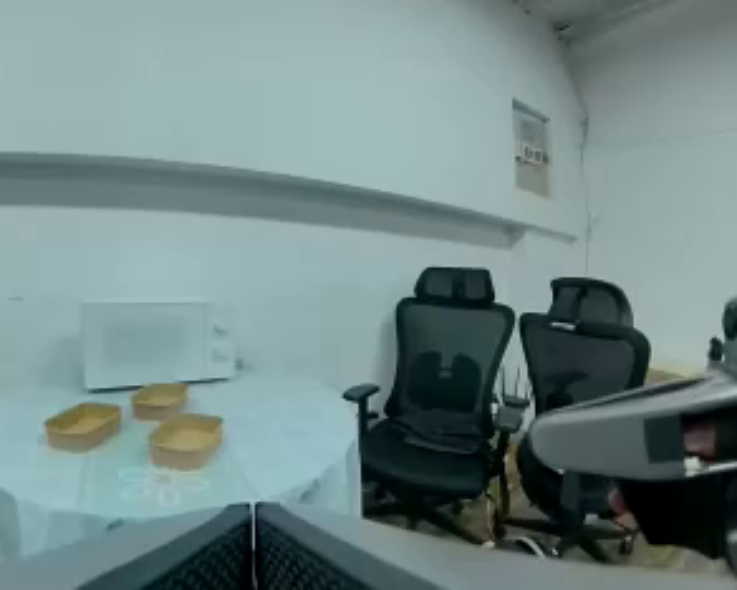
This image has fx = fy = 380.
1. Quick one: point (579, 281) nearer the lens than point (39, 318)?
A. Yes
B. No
B.
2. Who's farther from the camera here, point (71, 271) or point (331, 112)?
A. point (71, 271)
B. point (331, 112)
B.
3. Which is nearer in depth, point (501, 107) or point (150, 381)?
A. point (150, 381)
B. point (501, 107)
A.
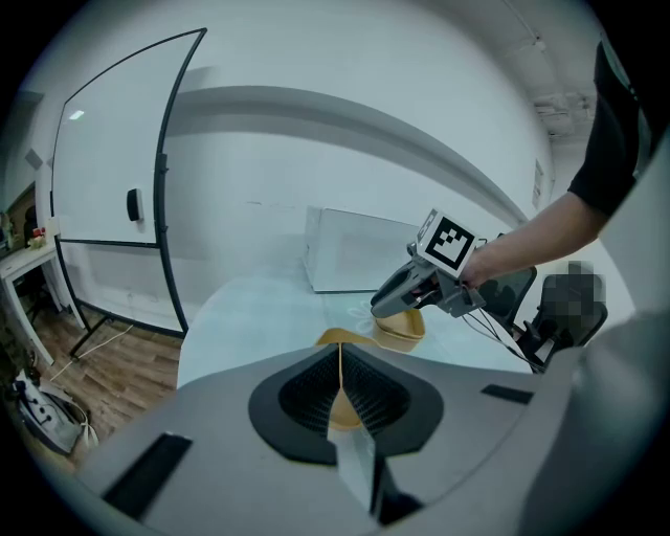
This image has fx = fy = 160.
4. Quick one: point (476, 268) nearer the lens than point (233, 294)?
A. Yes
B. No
A.
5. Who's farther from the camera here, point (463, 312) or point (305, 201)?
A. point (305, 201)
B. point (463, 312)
A.
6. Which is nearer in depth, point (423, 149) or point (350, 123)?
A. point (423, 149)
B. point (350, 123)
B.
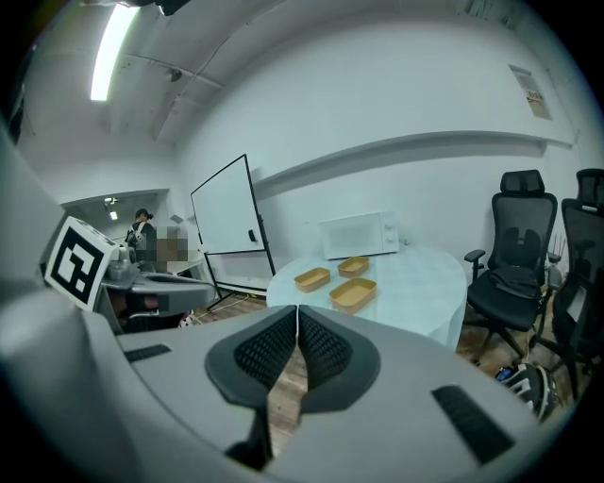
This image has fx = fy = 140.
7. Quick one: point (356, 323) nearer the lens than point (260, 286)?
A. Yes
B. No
A.
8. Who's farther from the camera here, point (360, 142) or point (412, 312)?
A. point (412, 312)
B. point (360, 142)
B.
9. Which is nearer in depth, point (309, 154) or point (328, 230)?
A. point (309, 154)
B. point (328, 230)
B.
